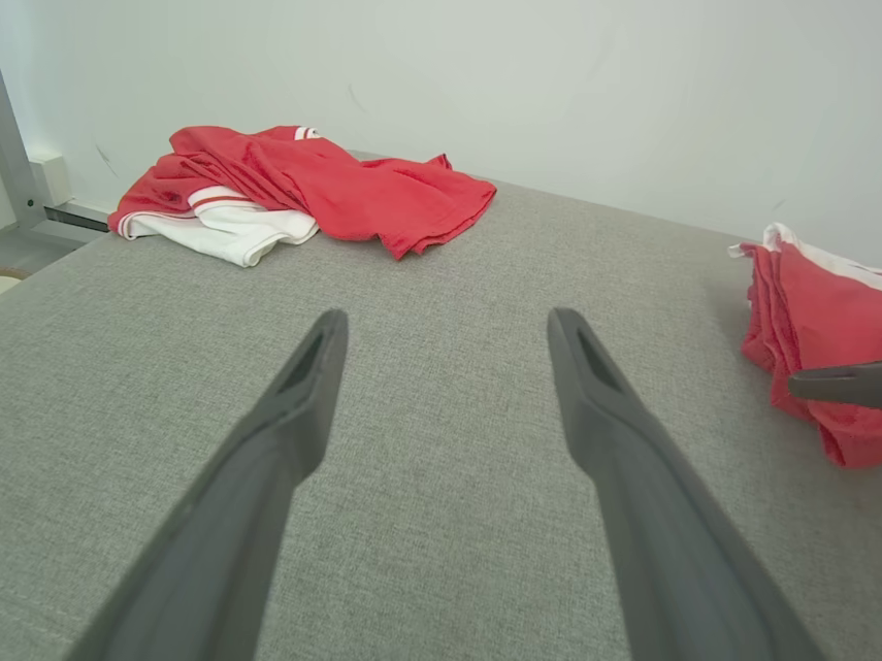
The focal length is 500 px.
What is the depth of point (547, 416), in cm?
25.9
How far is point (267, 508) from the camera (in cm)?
6.9
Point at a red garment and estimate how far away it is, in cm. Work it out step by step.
Position in the image: (412, 203)
Opposite edges: (146, 172), (487, 206)
Apparent span = sqrt((487 - 146)**2 + (206 - 172)**2) = 343 px
Actual span ~ 27.9 cm
Distance from the camera = focal length * actual span / apparent span = 500 * 27.9 / 343 = 40.7 cm
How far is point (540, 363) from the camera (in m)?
0.29
